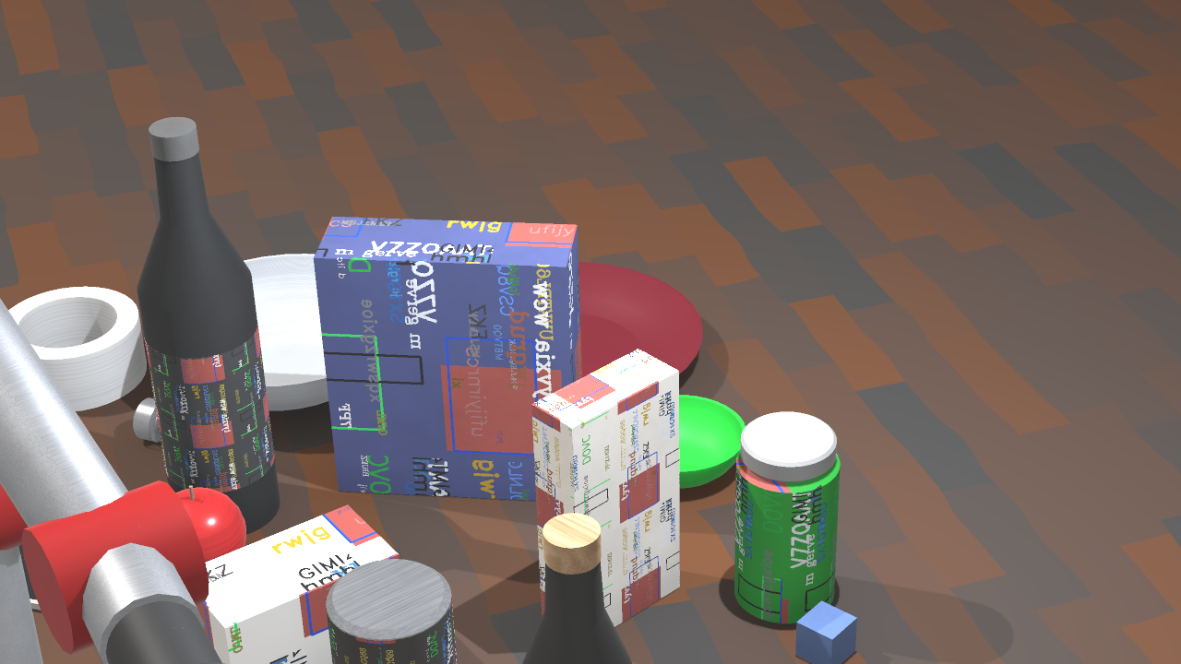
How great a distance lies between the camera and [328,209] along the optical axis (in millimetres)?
1889

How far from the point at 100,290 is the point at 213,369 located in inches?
12.36

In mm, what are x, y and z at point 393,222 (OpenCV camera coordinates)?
(-136, -75, 1460)

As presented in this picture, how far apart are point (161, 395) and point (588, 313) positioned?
41.2 cm

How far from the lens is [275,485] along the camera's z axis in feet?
4.91

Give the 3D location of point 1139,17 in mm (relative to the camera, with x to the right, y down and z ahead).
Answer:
(572, -328, 2205)

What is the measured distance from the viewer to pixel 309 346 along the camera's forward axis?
1686 mm

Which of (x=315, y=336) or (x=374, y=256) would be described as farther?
(x=315, y=336)

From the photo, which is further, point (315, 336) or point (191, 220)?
point (315, 336)

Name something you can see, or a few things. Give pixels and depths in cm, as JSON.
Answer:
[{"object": "bottle", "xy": [204, 340], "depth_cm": 139.5}]

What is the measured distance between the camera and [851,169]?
193.1 centimetres

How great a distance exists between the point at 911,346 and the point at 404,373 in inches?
17.13

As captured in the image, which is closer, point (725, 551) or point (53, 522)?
point (53, 522)

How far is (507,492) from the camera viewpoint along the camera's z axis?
1506 mm

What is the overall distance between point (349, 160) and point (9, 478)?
0.94m

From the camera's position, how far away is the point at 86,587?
102.1 centimetres

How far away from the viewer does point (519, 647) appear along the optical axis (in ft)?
4.50

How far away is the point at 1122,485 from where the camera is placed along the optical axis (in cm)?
150.7
